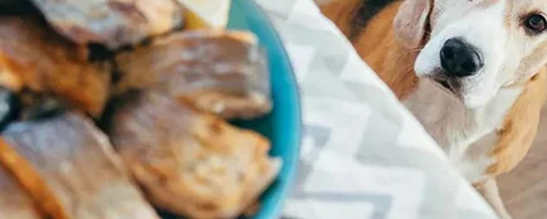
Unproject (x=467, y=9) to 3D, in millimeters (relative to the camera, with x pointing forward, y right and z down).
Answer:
(964, 202, -104)

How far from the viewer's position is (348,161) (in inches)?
25.9

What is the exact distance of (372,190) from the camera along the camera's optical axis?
2.11 ft

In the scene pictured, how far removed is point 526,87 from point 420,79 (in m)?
0.12

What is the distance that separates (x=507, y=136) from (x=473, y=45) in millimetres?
214

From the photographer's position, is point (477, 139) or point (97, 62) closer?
point (97, 62)

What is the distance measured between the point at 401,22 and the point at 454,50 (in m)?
0.13

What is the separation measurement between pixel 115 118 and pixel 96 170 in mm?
39

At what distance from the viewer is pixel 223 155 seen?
50cm

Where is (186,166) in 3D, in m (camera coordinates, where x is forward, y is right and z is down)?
(0.49, -0.05, 0.03)

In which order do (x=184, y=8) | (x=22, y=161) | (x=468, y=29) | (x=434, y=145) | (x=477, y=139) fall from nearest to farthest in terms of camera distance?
(x=22, y=161), (x=184, y=8), (x=434, y=145), (x=468, y=29), (x=477, y=139)

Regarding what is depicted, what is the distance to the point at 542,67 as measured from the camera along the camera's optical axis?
1058mm

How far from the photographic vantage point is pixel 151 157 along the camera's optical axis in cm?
49

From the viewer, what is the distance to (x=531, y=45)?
967 millimetres

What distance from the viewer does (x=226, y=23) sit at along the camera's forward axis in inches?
22.6

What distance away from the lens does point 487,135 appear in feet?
3.59

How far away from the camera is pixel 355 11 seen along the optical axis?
1185 mm

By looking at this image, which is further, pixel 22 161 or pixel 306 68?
pixel 306 68

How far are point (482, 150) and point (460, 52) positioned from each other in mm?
225

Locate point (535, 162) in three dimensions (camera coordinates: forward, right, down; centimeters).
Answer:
(142, 40, 8)

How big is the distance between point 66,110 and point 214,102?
8 cm

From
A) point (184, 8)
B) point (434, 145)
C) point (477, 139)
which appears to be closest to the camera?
point (184, 8)

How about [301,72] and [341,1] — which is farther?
[341,1]
